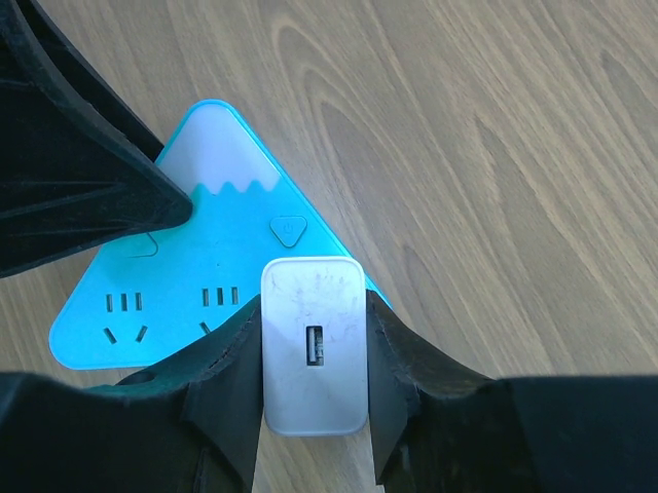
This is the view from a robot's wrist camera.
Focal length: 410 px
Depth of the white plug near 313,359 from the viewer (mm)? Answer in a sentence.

The depth of the white plug near 313,359 is 124mm.

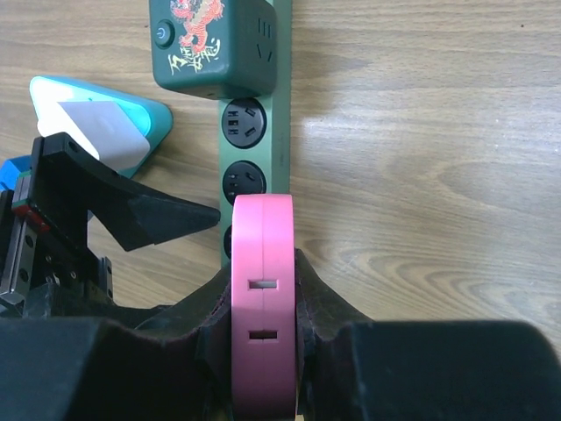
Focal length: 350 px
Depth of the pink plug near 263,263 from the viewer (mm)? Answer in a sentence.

The depth of the pink plug near 263,263 is 93mm.

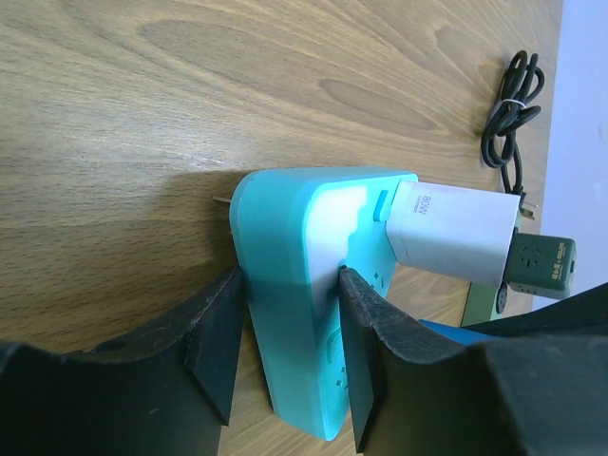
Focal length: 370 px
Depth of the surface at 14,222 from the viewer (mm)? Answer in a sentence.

The depth of the surface at 14,222 is 103mm.

